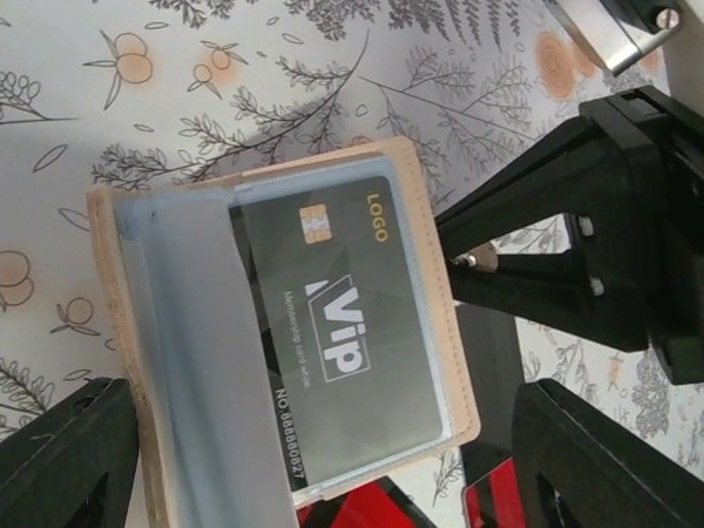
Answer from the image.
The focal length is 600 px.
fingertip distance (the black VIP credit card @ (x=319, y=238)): 89 mm
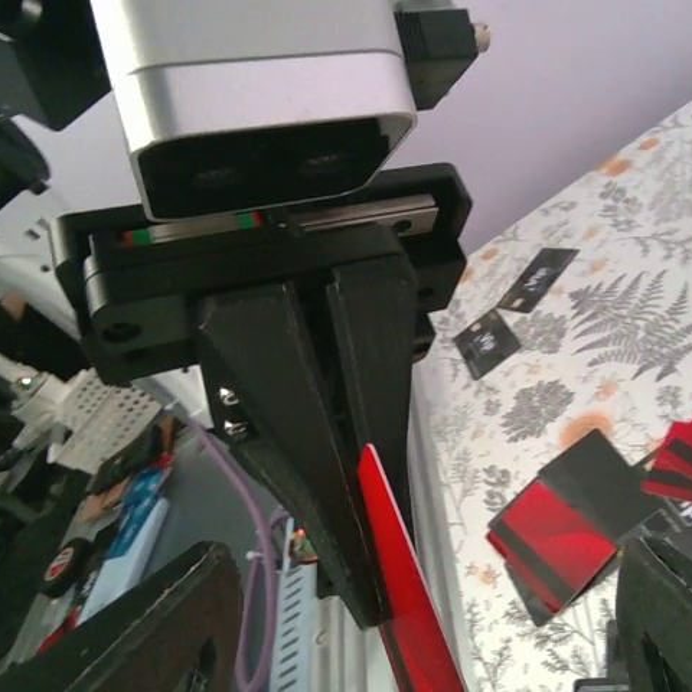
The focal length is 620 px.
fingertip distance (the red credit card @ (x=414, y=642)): 42 mm
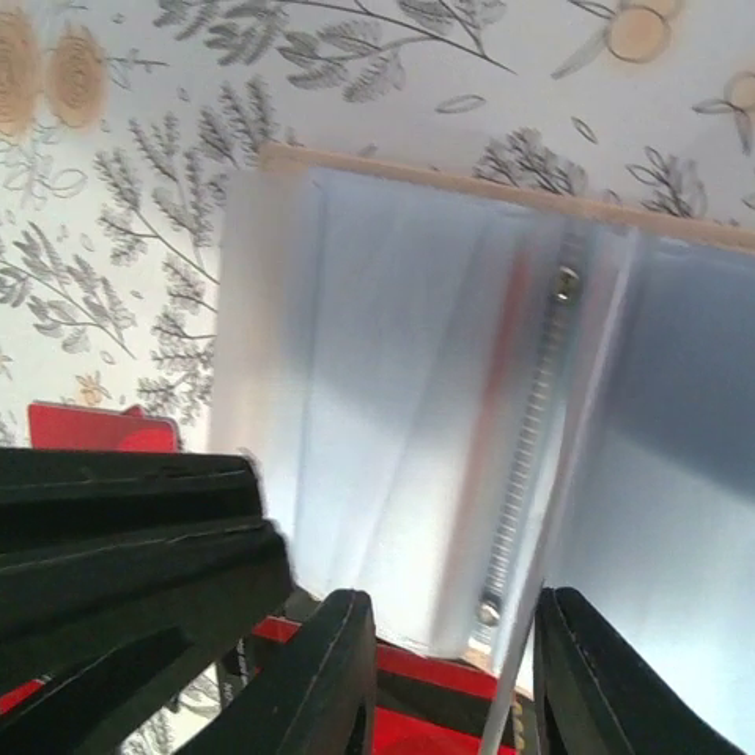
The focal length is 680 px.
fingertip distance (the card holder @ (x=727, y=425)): 57 mm
